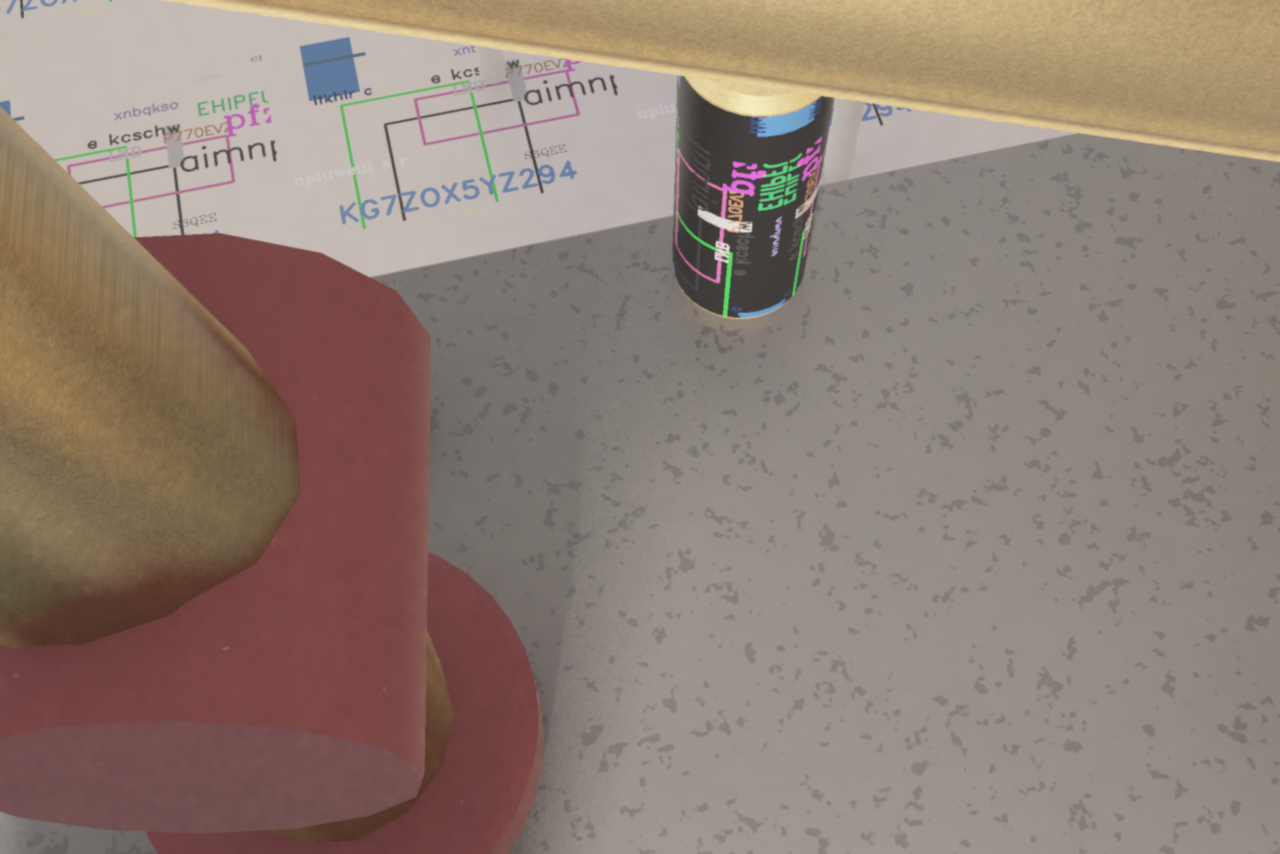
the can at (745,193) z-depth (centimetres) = 50.6
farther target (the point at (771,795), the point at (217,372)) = point at (771,795)
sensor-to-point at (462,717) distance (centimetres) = 47.8
